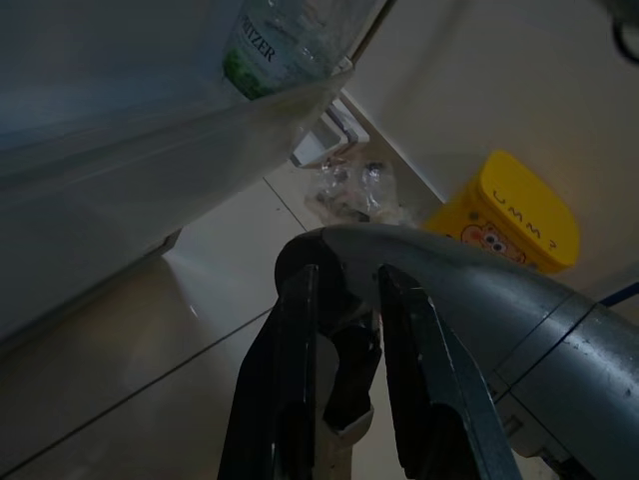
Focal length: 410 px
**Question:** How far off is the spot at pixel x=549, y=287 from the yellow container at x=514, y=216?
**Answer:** Roughly 58.7 centimeters.

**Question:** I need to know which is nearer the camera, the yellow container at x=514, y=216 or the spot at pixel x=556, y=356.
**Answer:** The spot at pixel x=556, y=356.

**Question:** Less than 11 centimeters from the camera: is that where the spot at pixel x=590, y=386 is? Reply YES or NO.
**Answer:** NO.

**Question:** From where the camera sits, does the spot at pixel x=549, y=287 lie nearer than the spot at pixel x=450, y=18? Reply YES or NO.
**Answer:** YES.

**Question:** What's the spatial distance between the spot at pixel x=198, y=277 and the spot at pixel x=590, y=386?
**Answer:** Roughly 56.4 centimeters.

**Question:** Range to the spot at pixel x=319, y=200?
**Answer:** Roughly 91.8 centimeters.

